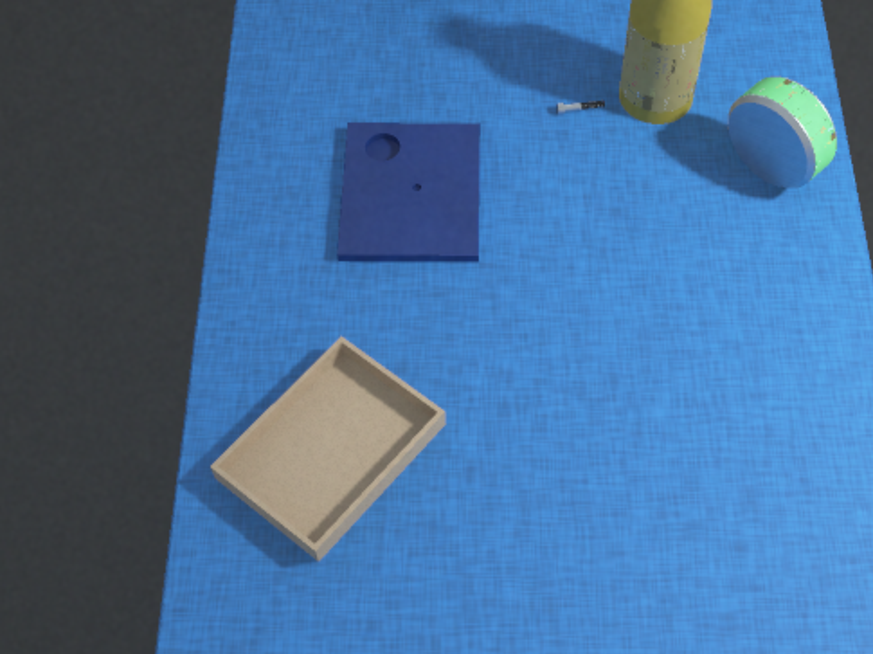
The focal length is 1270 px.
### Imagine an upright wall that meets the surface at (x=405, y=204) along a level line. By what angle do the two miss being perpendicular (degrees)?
approximately 0 deg

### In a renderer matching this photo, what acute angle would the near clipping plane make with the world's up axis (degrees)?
approximately 59 deg

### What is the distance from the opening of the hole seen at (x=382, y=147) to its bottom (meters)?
approximately 0.007 metres

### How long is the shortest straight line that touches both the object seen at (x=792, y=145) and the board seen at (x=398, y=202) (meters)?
approximately 0.199 metres

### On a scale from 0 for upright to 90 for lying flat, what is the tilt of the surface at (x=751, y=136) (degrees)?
approximately 0 deg

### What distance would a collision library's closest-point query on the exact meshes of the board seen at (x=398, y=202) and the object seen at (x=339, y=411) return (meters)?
approximately 0.079 metres

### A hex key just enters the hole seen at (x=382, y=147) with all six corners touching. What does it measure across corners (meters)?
approximately 0.029 metres

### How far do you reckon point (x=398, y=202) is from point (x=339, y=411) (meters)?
approximately 0.186 metres

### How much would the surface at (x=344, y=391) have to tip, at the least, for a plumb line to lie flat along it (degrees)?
approximately 90 deg

